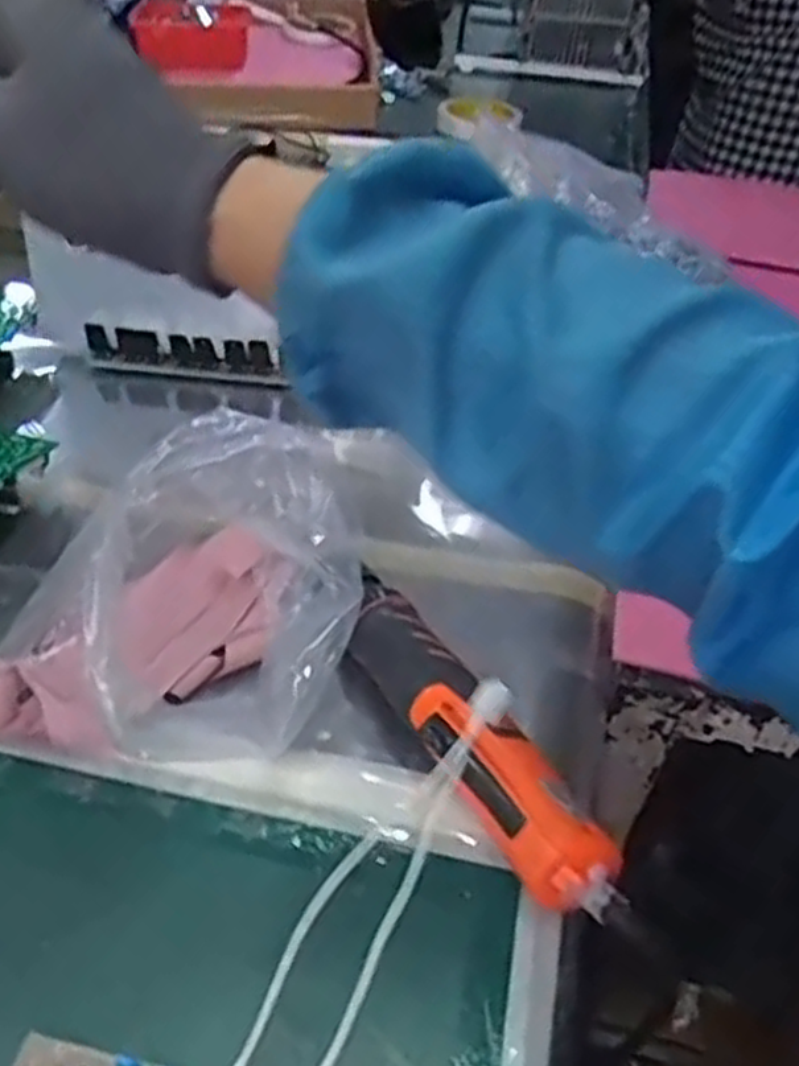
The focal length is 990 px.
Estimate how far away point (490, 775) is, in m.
0.43
